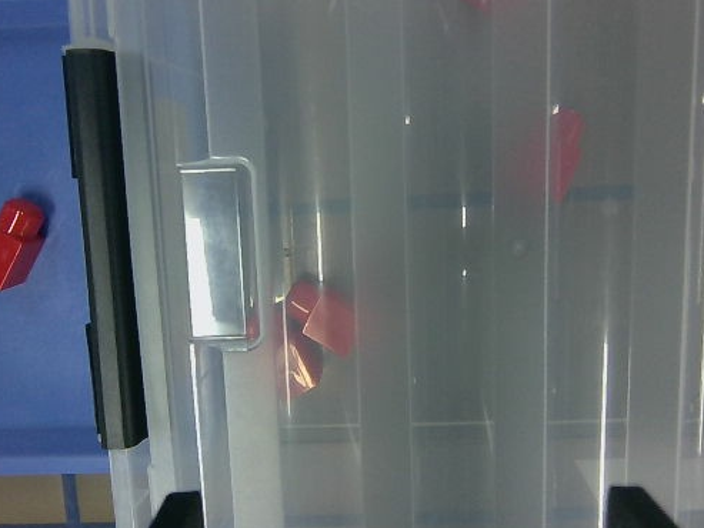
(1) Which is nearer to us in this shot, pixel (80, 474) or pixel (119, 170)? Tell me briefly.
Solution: Pixel (119, 170).
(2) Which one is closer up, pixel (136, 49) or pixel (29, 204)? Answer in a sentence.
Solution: Pixel (136, 49) is closest.
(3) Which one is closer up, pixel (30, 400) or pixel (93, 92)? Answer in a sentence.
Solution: Pixel (93, 92) is closer.
